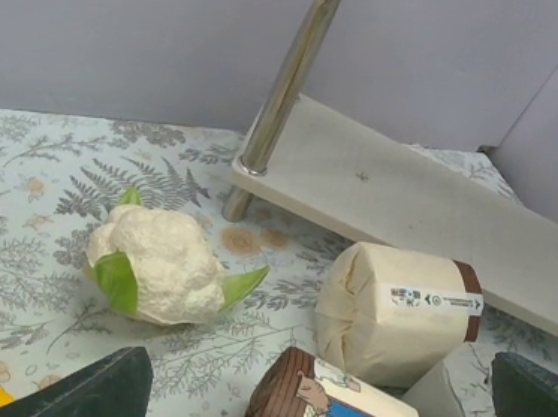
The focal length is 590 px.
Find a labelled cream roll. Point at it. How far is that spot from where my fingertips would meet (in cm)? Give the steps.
Where the fingertips would meet: pixel (319, 365), depth ≈ 14.9 cm
Labelled cream roll: pixel (394, 310), depth ≈ 46.8 cm
Forward = object depth - fingertip depth = 46.8 - 14.9 = 31.9 cm
Right of the fingertips ≈ 5.6 cm
Down from the fingertips ≈ -0.5 cm
Distance = √(forward² + right² + down²) = √(31.9² + 5.6² + (-0.5)²) = 32.4 cm
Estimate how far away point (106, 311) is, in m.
0.476
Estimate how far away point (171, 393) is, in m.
0.454
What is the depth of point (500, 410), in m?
0.144
